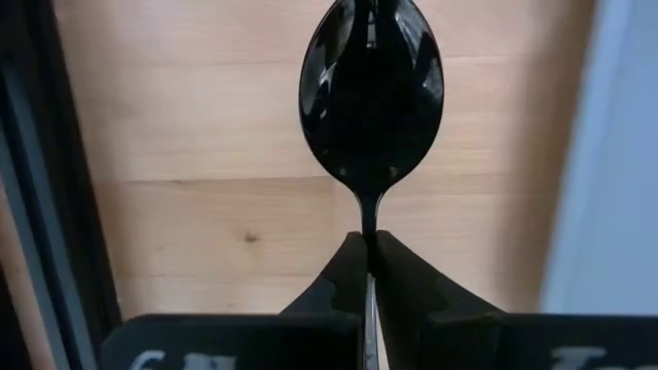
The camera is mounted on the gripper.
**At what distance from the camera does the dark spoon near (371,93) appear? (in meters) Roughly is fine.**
approx. 0.09 m

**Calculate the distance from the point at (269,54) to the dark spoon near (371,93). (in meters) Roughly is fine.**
approx. 0.07 m

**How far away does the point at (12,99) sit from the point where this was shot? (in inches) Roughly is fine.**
approx. 5 in

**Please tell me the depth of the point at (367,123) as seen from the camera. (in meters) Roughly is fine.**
approx. 0.09 m

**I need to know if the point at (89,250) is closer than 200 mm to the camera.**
yep

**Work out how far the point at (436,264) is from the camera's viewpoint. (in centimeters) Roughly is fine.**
approx. 16 cm

